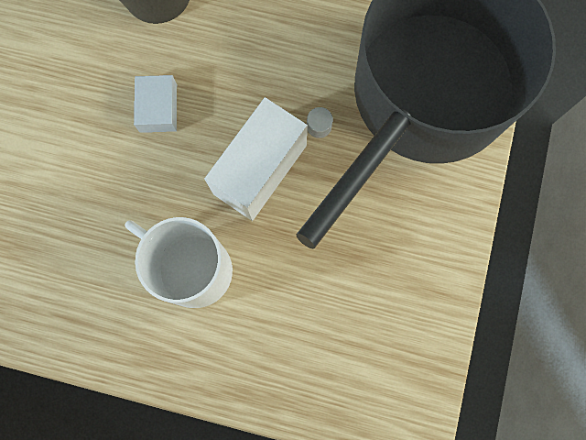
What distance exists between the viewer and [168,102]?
0.703 metres

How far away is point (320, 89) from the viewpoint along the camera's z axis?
73.5 cm

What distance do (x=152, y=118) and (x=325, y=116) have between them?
201 mm

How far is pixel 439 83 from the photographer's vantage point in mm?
731

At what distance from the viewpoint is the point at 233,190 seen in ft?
2.086

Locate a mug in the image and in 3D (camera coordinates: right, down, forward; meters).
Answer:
(181, 262), at (-0.128, 0.049, 0.690)

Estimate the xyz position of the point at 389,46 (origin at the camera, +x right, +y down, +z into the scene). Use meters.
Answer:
(0.119, -0.214, 0.741)

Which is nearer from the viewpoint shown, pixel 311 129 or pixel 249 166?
pixel 249 166

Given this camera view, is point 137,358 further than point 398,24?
No

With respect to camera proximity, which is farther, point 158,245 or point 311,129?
point 311,129

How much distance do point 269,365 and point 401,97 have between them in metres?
0.352

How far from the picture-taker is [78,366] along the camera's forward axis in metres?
0.673

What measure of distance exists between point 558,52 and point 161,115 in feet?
3.857

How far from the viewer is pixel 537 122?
4.795 feet

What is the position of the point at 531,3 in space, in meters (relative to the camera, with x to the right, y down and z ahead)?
(0.254, -0.231, 0.640)

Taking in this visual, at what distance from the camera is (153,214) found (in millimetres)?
706

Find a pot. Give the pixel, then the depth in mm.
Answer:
(439, 84), 730 mm

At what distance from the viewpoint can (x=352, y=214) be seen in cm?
70.4

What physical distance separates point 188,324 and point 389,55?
402mm
